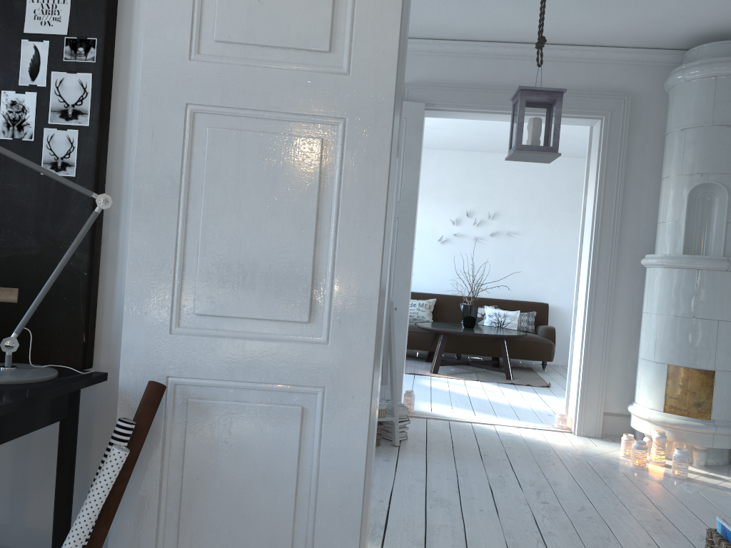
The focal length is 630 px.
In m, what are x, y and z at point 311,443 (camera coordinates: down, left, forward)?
(0.43, 0.15, 1.70)

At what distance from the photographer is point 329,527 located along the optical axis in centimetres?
171

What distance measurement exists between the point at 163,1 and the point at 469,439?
11.1ft

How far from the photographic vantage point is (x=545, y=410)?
545cm

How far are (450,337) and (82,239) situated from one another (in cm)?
628

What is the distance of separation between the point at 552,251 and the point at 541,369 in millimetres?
1636

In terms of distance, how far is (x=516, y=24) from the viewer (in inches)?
168

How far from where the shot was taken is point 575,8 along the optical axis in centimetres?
395

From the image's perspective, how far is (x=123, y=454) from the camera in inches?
56.7

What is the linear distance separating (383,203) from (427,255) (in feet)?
23.3

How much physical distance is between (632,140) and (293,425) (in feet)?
12.8

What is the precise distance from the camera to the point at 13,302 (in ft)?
5.96

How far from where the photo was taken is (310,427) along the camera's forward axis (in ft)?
5.59

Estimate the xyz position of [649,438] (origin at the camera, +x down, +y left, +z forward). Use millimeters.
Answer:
(1020, -1893, 4222)

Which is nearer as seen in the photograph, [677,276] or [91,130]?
[91,130]

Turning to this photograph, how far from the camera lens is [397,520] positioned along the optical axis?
9.16ft

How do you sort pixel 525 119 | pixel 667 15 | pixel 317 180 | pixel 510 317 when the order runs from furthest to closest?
pixel 510 317 > pixel 667 15 > pixel 525 119 > pixel 317 180

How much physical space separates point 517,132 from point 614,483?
2.04 m

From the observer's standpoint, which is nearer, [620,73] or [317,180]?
[317,180]

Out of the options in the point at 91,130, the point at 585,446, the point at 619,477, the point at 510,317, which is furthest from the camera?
the point at 510,317

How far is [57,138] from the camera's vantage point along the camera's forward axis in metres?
1.79

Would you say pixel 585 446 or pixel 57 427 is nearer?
pixel 57 427

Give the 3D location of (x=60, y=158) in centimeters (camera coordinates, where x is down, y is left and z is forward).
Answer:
(-36, 86, 179)
